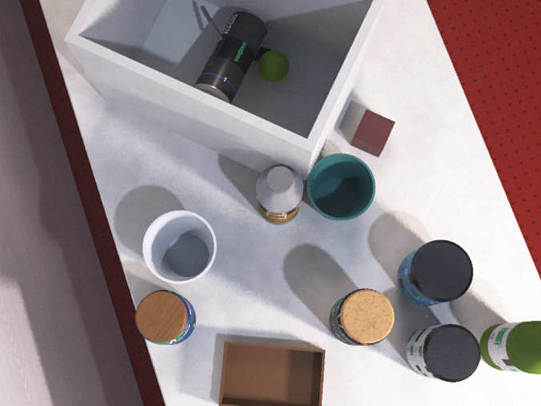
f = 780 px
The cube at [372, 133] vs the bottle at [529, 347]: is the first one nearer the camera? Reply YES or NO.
NO.
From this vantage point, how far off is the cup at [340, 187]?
104.5cm.
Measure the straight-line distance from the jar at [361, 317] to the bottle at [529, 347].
18.2cm.
